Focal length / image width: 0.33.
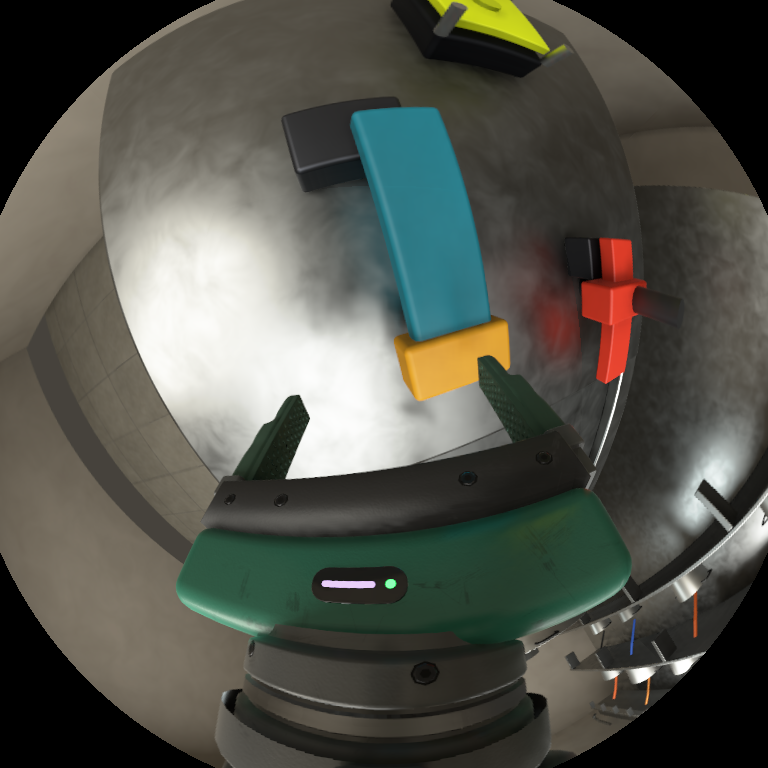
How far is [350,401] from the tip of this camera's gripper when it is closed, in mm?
128

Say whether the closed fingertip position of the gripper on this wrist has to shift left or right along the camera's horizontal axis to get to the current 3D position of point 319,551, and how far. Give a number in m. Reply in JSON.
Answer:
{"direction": "left", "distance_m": 0.017}

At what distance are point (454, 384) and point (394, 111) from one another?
20.6 cm

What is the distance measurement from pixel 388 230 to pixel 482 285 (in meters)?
0.076

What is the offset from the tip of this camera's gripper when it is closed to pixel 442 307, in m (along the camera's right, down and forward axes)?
(0.037, -0.056, 0.011)

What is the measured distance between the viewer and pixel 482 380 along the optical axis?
0.137 meters

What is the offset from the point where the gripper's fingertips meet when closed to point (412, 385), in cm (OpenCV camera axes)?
(1.8, -0.3, 2.7)

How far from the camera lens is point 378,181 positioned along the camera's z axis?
12.1 cm

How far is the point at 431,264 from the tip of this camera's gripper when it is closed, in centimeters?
8.6

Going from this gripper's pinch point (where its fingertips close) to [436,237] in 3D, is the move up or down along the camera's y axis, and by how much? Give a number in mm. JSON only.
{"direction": "up", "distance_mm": 99}

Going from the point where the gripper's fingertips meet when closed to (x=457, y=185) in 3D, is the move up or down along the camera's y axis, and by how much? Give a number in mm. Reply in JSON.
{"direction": "up", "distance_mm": 137}

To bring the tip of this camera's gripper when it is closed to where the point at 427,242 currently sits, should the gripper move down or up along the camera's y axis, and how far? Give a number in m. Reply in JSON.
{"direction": "up", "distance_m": 0.094}

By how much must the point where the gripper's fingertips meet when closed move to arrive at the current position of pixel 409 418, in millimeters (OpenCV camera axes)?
(28, 37, 146)

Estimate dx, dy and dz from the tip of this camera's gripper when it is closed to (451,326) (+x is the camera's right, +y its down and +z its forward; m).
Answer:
(0.045, -0.044, 0.018)

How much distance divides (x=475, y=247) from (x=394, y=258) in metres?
0.058

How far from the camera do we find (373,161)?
114 mm

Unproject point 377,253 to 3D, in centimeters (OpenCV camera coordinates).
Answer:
(-0.6, -12.2, 21.5)

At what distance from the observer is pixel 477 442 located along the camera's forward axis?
42.6 cm

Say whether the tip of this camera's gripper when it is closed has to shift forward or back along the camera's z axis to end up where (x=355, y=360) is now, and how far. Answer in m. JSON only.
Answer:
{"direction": "forward", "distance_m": 0.103}

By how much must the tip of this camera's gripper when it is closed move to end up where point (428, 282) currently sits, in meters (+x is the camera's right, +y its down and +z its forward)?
(0.026, -0.070, 0.002)
